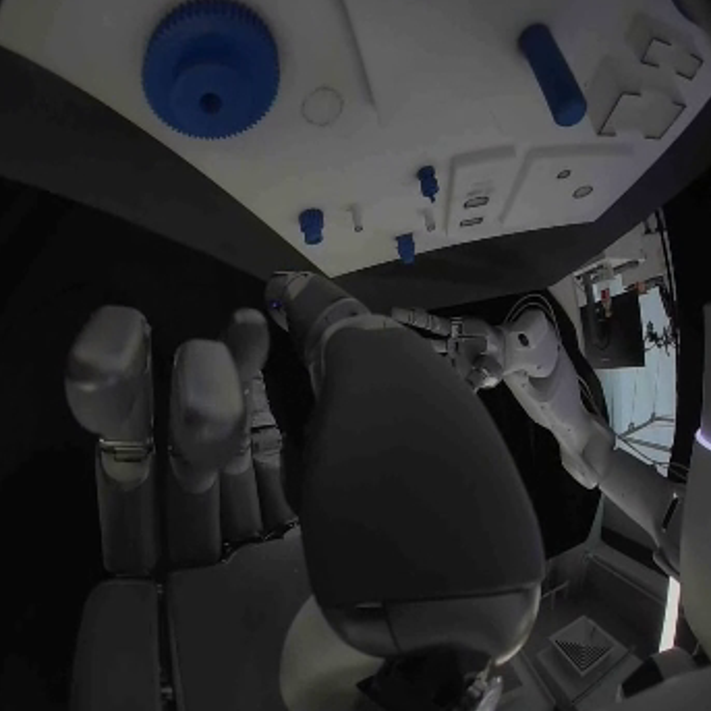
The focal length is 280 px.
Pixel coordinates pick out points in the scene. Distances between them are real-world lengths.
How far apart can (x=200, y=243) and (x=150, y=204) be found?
0.075 metres

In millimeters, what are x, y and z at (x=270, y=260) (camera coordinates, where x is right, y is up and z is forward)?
(-96, 89, 305)

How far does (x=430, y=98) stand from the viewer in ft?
0.394

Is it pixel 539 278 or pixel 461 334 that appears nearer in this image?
pixel 461 334

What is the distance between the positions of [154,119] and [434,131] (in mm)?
167

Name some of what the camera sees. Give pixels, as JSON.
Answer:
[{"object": "gear", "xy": [210, 65]}]

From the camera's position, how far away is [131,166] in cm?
12.3

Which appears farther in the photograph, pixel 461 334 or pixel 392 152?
pixel 461 334

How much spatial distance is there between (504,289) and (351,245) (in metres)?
0.475

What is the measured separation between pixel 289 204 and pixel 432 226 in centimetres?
13.4

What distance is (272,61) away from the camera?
90mm

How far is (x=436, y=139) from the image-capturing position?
17.0 cm

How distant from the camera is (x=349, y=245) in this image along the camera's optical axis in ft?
1.013

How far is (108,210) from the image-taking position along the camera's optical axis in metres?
0.143

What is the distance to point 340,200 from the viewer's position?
0.730 ft

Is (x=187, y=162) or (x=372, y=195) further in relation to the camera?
(x=372, y=195)

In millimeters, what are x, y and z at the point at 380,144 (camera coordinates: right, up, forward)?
(20, 112, 168)

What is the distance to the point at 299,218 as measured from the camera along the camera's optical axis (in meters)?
0.234
